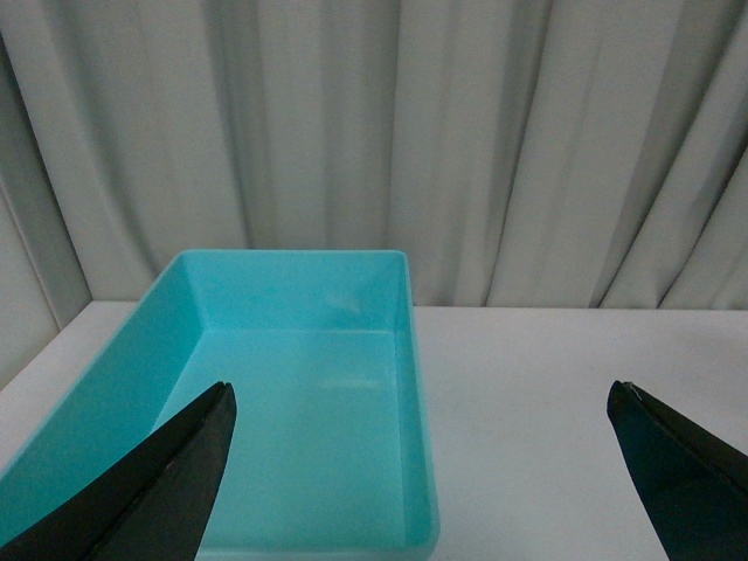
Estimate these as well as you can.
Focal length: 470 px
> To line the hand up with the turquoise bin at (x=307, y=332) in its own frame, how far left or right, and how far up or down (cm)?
left by 8.3 cm, down by 24.1 cm
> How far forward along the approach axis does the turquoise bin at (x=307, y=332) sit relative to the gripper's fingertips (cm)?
about 35.8 cm
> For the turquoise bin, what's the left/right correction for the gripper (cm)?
left by 8.3 cm
